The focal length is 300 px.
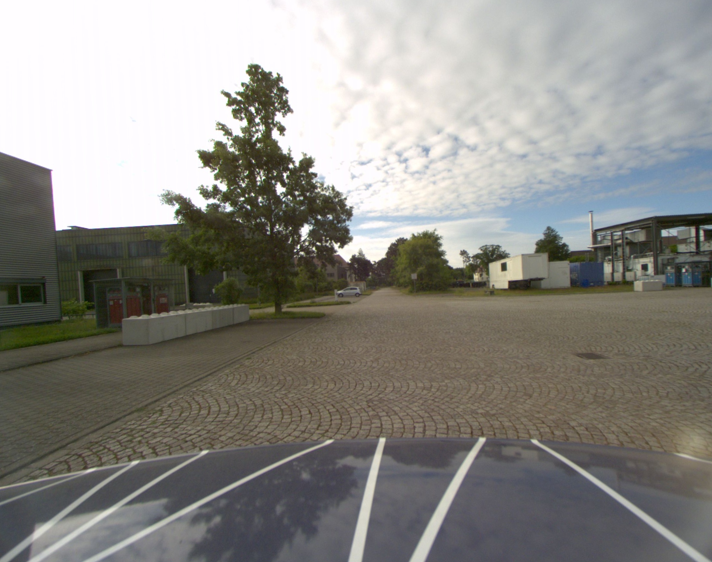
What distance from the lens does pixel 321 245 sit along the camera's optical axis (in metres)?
17.4

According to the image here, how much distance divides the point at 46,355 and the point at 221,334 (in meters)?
4.48

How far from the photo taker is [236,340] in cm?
1053

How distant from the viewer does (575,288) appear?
28688 millimetres

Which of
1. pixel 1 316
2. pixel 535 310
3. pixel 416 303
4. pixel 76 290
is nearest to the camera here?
pixel 535 310

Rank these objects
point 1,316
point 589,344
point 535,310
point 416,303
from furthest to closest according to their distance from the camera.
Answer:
point 416,303, point 1,316, point 535,310, point 589,344

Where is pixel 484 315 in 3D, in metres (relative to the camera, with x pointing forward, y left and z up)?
(14.12, -6.49, -1.71)

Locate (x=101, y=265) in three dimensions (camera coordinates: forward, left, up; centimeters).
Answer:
(3998, 3123, 179)

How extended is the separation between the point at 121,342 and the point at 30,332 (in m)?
6.63

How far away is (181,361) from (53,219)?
17.1 meters

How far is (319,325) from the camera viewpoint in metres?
13.5

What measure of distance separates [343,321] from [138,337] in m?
7.98

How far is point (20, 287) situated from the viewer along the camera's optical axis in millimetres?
16431

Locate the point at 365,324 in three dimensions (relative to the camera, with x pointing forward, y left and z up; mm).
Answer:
(13011, -476, -1949)

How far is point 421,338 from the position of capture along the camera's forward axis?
930 centimetres

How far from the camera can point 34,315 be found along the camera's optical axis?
1690cm

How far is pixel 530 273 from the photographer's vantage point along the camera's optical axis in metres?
26.6

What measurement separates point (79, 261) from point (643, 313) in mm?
54279

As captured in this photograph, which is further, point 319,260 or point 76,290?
point 76,290

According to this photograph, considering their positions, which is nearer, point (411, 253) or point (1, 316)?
point (1, 316)

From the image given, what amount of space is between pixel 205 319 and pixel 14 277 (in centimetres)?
1157

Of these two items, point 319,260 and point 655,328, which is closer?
point 655,328

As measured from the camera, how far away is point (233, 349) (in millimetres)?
8846
